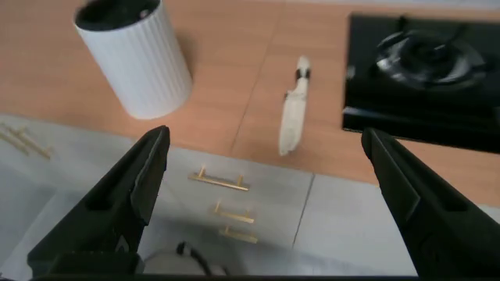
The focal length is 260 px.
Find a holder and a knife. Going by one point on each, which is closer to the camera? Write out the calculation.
Holder: pixel (137, 66), depth ≈ 41.7 cm
Knife: pixel (294, 117), depth ≈ 48.5 cm
Depths: 41.7 < 48.5
Closer to the camera: holder
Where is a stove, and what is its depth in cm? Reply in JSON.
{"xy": [422, 78], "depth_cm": 52.5}
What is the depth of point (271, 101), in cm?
52.9
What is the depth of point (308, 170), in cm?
43.7
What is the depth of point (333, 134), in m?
0.472
